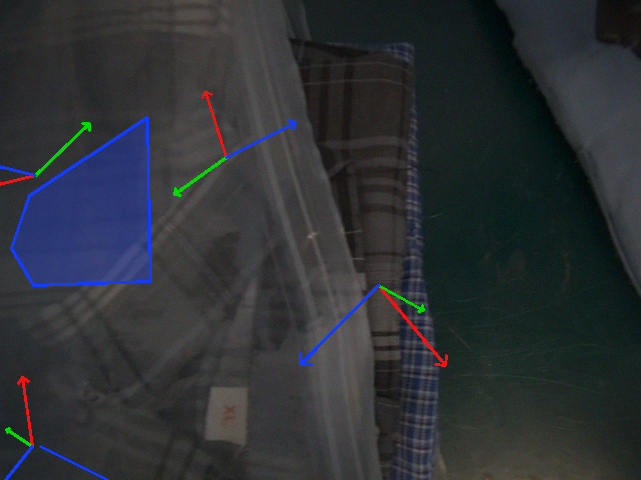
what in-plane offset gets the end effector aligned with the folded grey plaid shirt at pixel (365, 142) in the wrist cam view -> Right by 0.003 m and up by 0.071 m
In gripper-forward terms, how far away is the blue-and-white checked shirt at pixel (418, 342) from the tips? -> 0.059 m
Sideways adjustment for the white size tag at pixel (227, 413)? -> Left by 0.051 m
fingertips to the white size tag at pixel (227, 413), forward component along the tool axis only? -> 0.037 m
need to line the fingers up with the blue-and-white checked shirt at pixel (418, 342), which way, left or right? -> Right
